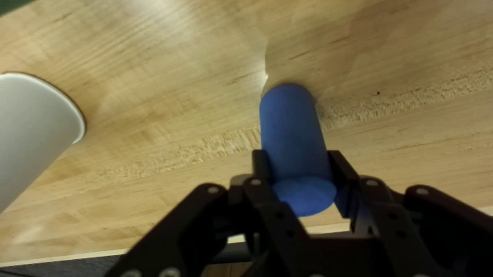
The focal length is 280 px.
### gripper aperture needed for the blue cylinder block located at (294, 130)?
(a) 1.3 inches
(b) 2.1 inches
(a) 1.3 inches

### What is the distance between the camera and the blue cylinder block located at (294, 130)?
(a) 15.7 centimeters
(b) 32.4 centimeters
(a) 15.7 centimeters

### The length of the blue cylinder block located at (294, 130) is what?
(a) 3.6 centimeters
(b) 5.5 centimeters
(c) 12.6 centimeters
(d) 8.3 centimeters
(d) 8.3 centimeters

